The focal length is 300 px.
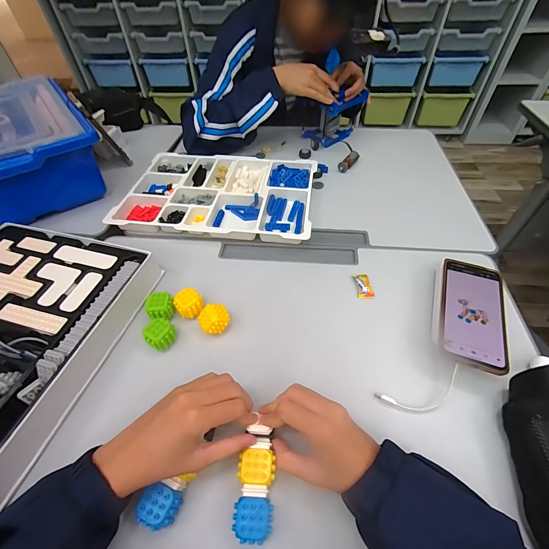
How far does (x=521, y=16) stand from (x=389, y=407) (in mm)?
2222

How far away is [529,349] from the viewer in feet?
1.319

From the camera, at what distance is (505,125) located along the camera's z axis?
6.657 ft

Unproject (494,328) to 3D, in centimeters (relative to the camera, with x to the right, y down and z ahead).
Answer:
(28.0, 6.9, 37.7)

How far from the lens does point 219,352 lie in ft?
1.341

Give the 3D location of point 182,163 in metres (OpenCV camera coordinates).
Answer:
(-0.223, -0.267, 0.715)

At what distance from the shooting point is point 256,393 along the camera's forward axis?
1.225 feet

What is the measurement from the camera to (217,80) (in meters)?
0.693

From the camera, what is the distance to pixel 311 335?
0.433 meters

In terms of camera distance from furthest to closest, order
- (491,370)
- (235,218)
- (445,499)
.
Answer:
(235,218)
(491,370)
(445,499)

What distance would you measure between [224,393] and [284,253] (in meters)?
0.297

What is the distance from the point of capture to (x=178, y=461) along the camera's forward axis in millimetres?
261

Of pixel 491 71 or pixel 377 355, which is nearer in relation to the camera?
pixel 377 355

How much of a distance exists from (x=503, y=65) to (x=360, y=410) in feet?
7.417

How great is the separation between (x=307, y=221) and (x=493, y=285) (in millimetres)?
295

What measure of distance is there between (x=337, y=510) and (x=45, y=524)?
25.9 cm

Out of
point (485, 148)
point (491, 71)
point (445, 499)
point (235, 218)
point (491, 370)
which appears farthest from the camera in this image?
point (485, 148)

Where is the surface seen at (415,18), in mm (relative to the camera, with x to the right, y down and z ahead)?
(756, -1370, 1585)

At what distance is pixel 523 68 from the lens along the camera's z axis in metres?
1.773

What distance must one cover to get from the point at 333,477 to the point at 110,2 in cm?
240.0

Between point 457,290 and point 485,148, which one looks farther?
point 485,148

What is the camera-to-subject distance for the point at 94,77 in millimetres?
1910
